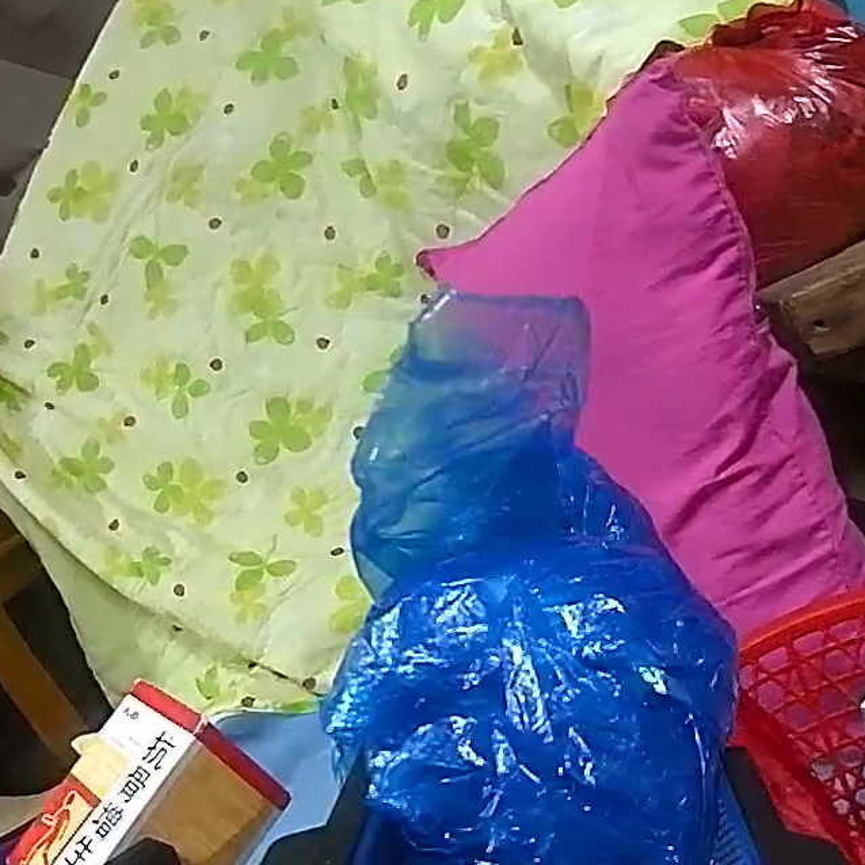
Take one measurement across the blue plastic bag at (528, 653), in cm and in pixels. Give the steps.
Actual size ≈ 5.4 cm
Edges: (345, 657), (734, 650)
Size in the image = √((734 - 345)² + (657 - 650)²) = 389 px
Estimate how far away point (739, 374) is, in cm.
35.7
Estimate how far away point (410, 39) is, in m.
0.779
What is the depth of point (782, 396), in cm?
38.5
